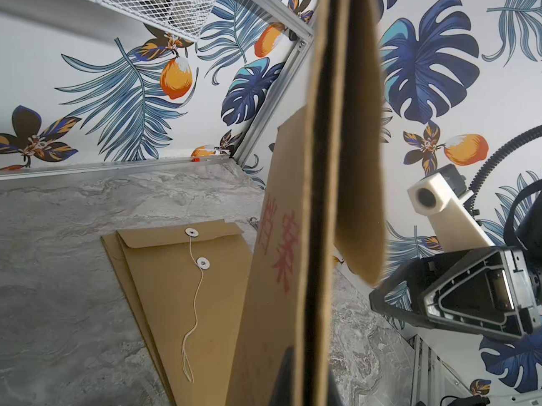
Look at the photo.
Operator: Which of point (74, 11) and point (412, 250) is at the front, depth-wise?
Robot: point (74, 11)
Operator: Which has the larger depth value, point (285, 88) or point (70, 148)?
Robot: point (285, 88)
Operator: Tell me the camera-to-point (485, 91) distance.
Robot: approx. 565mm
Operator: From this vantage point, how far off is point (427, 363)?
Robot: approx. 670mm
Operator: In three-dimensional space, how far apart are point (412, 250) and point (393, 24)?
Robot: approx. 537mm
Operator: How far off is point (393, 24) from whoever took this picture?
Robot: approx. 651mm
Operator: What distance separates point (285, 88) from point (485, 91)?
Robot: approx. 508mm
